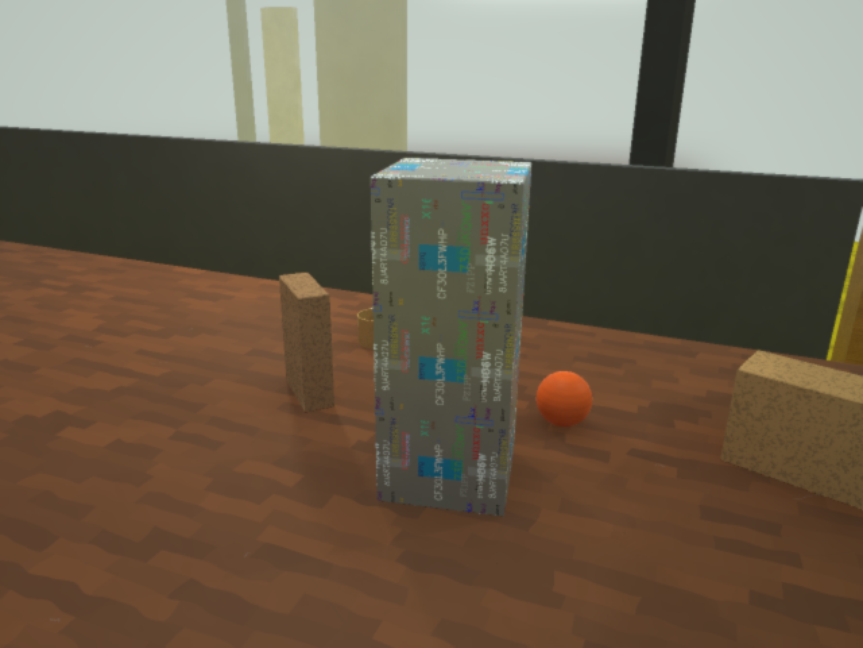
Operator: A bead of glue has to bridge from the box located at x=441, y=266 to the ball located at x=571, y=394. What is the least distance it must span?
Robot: 4 cm
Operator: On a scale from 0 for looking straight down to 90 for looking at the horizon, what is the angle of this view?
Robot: 69 degrees
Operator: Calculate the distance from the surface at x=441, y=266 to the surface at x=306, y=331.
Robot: 19 cm
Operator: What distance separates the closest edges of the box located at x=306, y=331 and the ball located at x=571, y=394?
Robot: 16 cm
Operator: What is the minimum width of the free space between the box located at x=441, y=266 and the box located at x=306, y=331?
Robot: 8 cm
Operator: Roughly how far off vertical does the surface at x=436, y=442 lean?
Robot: 0 degrees
